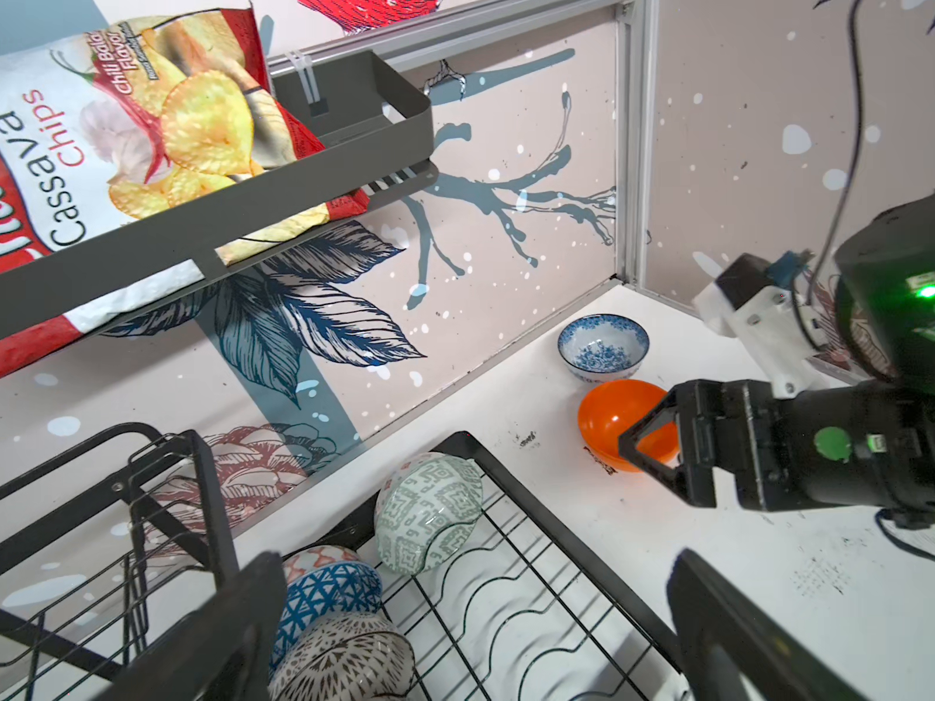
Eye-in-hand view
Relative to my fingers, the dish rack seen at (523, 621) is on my right.
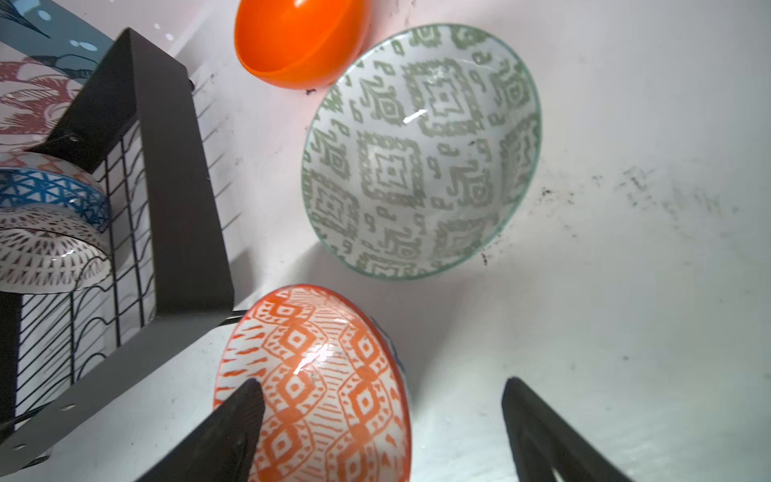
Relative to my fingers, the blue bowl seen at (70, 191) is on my left.
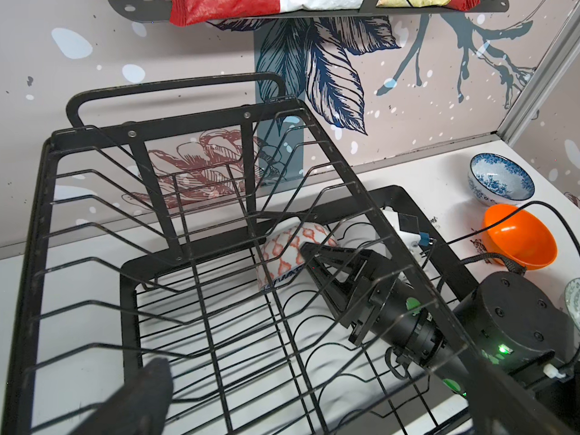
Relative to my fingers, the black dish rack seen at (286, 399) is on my left.
